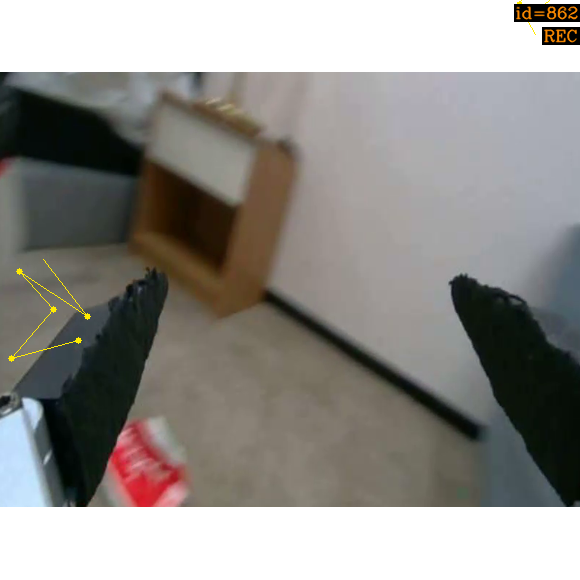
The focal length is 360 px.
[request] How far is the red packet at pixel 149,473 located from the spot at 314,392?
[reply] 55.2 cm.
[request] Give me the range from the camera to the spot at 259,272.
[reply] 131.6 cm.
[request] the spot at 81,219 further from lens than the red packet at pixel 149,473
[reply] Yes.
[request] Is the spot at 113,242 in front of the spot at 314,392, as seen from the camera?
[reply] No.
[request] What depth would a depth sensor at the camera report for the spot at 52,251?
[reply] 102.1 cm.
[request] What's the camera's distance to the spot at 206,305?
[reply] 113.3 cm.
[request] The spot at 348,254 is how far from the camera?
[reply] 127.6 cm.
